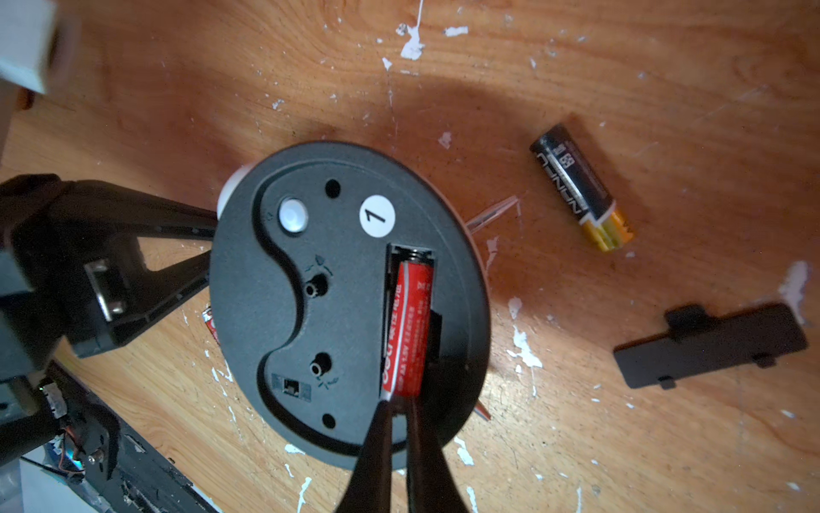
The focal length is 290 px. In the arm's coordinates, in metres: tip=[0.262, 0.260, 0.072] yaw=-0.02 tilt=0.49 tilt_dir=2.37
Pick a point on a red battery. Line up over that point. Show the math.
Red battery: pixel (411, 323)
Where the gripper would land: (403, 414)
Gap right in the picture ≈ 0.001 m
Gap up in the picture ≈ 0.029 m
Picture right, in the arm's axes = (cos(yaw), sin(yaw)) = (cos(-0.02), sin(-0.02)) = (1.000, -0.020)
Picture up, in the arm's axes = (-sin(yaw), cos(yaw)) = (0.020, 1.000)
Move = gap right × picture right + gap up × picture up = 0.001 × (1.000, -0.020) + 0.029 × (0.020, 1.000) = (0.002, 0.029) m
Goal = tip + move = (0.262, 0.260) + (0.002, 0.029) = (0.264, 0.289) m
Distance to move = √(0.002² + 0.029²) = 0.029 m
Lined up before the move (within 0.02 m)? 0.029 ≥ 0.02, so no
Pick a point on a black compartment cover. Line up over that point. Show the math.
Black compartment cover: pixel (710, 345)
Where the gripper would land: (403, 414)
Gap right in the picture ≈ 0.103 m
Gap up in the picture ≈ 0.016 m
Picture right, in the arm's axes = (cos(yaw), sin(yaw)) = (cos(-0.02), sin(-0.02)) = (1.000, -0.020)
Picture up, in the arm's axes = (-sin(yaw), cos(yaw)) = (0.020, 1.000)
Move = gap right × picture right + gap up × picture up = 0.103 × (1.000, -0.020) + 0.016 × (0.020, 1.000) = (0.103, 0.014) m
Goal = tip + move = (0.262, 0.260) + (0.103, 0.014) = (0.365, 0.274) m
Distance to move = √(0.103² + 0.014²) = 0.104 m
Lined up before the move (within 0.02 m)? 0.104 ≥ 0.02, so no
